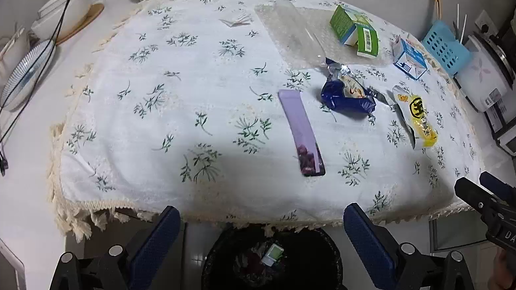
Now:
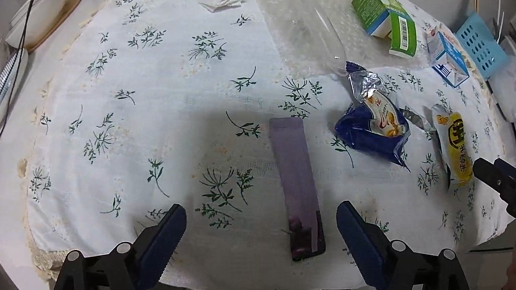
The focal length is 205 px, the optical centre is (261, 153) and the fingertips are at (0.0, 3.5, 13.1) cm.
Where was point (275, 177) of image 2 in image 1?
[286, 124]
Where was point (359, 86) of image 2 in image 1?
[335, 74]
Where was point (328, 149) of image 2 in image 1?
[317, 111]
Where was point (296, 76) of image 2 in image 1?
[292, 69]
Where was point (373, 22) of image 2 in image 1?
[345, 35]
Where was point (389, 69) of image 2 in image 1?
[358, 66]
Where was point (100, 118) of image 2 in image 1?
[150, 88]
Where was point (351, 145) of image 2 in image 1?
[333, 108]
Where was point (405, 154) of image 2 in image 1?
[374, 117]
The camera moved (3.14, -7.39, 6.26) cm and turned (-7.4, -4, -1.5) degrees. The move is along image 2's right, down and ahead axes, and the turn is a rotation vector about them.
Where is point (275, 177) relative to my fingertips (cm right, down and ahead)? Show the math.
Same point in image 1: (286, 124)
Lens distortion: small
Corrected for the turn = (286, 124) rotated by (7.4, 4, 1.5) degrees = (303, 97)
Parallax in y = 97 - 177 = -80 px
Pixels from centre = 97 - 153 = -56 px
Depth = (focal length × move down - pixels from centre × move ahead) / parallax = (205 × (-7.39) - (-56) × 6.26) / (-80) = (-1514.95 - (-350.56)) / (-80) = -1164.39 / (-80) = 14.6 cm
Right of the camera = (x - centre x) × depth / focal length = (275 - 261) × 14.6 / 205 = 1.0 cm
Down from the camera = (y - centre y) × depth / focal length = (177 - 153) × 14.6 / 205 = 1.7 cm
Offset = (right, down, depth) - fingertips = (1.0, 1.7, 14.6) - (0.0, 3.5, 13.1) = (1.0, -1.8, 1.5) cm
Between the fingers? no
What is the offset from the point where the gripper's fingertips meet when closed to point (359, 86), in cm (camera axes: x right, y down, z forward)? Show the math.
Same point in image 1: (335, 74)
Lens distortion: too large to triangulate
Estimated depth ≈ 15.3 cm
Right of the camera ≈ 8.4 cm
Down from the camera ≈ -5.7 cm
Offset = (right, down, depth) - fingertips = (8.4, -5.7, 15.3) - (0.0, 3.5, 13.1) = (8.4, -9.2, 2.2) cm
Between the fingers? no
